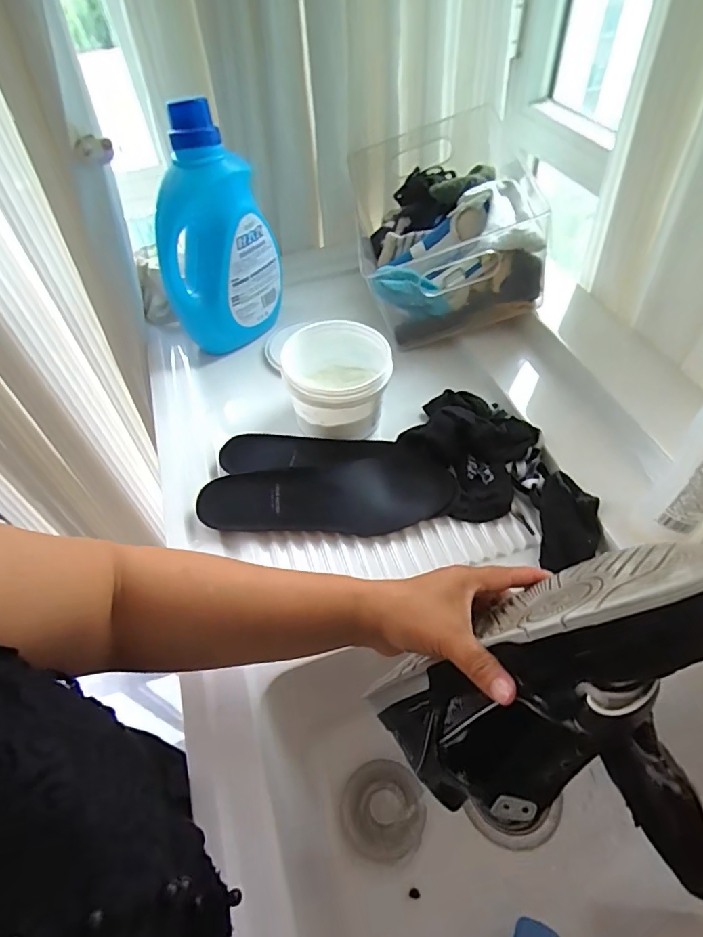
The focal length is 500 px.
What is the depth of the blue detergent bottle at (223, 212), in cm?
66.6
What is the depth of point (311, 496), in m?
0.545
